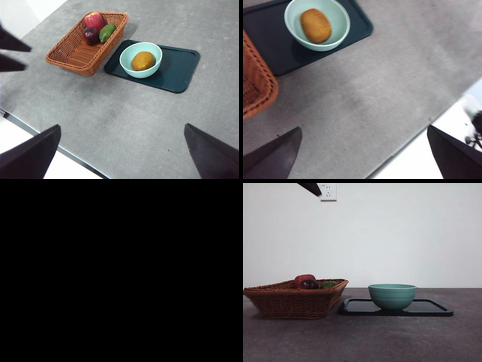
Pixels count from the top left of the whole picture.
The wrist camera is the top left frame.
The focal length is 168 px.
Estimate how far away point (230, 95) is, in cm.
40.6
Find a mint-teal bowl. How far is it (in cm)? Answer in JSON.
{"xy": [125, 57], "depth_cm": 50.6}
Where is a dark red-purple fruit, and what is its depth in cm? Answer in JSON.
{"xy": [90, 35], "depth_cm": 59.1}
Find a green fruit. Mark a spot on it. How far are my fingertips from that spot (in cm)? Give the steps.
Where the fingertips would meet: at (124, 129), depth ≈ 12.3 cm
Green fruit: at (107, 33), depth ≈ 57.9 cm
Ahead = object depth − fingertip depth = 57.9 − 12.3 = 45.6 cm
Right of the fingertips ≈ -5.3 cm
Down from the fingertips ≈ -22.1 cm
Distance = √(ahead² + right² + down²) = √(45.6² + (-5.3)² + (-22.1)²) = 50.9 cm
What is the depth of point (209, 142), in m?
0.093
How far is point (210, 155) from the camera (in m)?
0.092
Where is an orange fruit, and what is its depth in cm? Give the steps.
Pixel: (142, 61)
Opposite edges: (131, 61), (154, 61)
Span in pixels = 154 − 131 = 23 px
Actual span ≈ 6.5 cm
Distance from the camera = focal length × actual span ÷ span in pixels = 168 × 6.5 ÷ 23 = 47.5 cm
